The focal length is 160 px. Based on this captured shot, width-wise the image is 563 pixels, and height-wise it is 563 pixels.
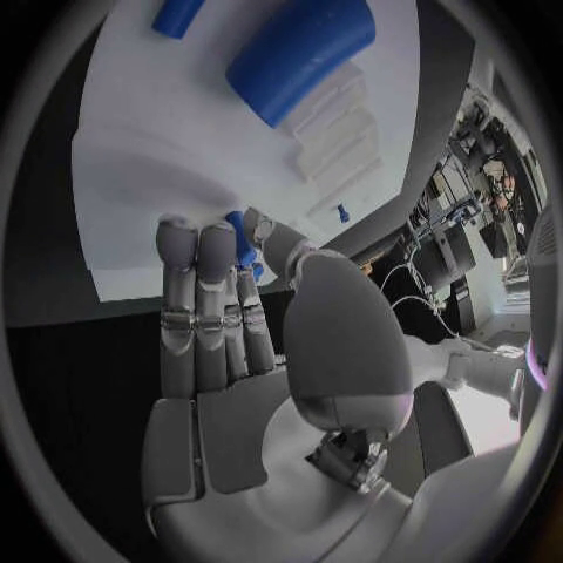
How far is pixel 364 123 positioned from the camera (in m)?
0.096

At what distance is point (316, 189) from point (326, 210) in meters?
0.054

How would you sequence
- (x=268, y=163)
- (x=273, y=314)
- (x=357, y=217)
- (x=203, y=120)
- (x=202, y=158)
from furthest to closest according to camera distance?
(x=273, y=314) > (x=357, y=217) > (x=268, y=163) > (x=202, y=158) > (x=203, y=120)

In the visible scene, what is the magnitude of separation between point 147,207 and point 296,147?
120mm

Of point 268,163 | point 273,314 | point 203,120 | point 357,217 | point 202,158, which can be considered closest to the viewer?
point 203,120

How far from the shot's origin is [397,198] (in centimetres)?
26.5

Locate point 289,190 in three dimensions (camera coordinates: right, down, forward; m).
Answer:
(0.012, -0.072, 0.147)

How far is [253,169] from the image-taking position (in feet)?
0.365

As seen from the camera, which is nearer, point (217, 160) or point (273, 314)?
point (217, 160)

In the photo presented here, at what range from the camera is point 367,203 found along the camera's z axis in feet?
0.762

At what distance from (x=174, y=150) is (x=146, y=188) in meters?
0.030

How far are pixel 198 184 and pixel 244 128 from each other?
0.047 metres

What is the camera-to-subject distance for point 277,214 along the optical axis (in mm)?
175

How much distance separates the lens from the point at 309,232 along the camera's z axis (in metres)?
0.248

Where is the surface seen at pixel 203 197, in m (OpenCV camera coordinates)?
(-0.059, -0.054, 0.113)

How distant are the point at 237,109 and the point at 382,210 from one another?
35.6 centimetres

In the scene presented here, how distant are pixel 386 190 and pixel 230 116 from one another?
26.1cm

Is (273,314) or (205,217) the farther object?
(273,314)

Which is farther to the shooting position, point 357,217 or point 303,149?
point 357,217

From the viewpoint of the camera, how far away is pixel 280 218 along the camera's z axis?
18.6 cm

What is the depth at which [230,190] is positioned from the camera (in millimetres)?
119

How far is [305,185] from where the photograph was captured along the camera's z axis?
0.149 meters

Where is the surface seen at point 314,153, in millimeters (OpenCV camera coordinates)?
(32, -87, 114)
